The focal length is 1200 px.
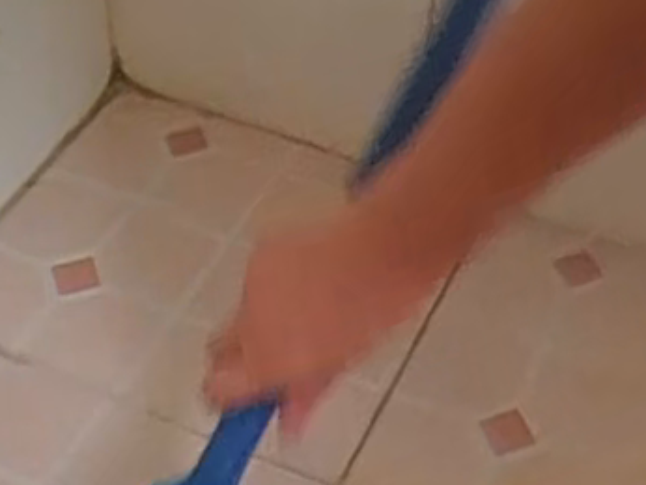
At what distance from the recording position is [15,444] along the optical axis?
2.278ft

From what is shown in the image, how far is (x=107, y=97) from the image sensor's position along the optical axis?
90.3 centimetres

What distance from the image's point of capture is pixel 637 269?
80.7cm

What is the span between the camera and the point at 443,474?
693mm

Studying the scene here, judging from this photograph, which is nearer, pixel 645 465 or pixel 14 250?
pixel 645 465

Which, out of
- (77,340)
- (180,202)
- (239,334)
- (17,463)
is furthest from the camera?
(180,202)

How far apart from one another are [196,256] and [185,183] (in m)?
0.064

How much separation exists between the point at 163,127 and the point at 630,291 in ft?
1.162

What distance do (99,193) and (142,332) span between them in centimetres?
12.6

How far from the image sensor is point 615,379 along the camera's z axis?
29.35 inches

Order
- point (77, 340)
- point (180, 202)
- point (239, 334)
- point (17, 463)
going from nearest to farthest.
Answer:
point (239, 334)
point (17, 463)
point (77, 340)
point (180, 202)

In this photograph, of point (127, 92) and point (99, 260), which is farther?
point (127, 92)

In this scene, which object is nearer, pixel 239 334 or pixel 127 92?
pixel 239 334

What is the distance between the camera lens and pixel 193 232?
2.692 feet

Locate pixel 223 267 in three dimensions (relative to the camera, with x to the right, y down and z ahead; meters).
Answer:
(-0.066, 0.017, 0.804)

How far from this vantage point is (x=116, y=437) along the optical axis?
0.710 meters

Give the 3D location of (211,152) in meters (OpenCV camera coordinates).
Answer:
(-0.079, -0.065, 0.871)

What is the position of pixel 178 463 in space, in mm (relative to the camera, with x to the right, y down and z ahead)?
(-85, 131, 709)

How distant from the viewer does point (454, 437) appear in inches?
27.98

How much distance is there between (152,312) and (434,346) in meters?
0.184

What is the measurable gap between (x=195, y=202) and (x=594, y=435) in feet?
1.035

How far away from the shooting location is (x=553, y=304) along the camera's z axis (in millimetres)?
782

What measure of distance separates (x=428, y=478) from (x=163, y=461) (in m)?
0.156
